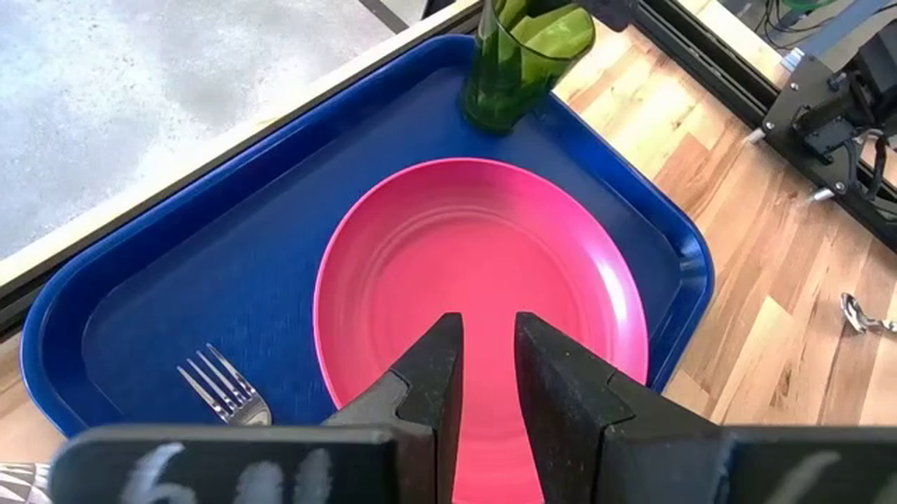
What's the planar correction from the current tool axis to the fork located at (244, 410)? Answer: Left 5.6 in; down 5.2 in
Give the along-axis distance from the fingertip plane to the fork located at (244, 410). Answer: ~5.4 in
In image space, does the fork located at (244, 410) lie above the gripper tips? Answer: No
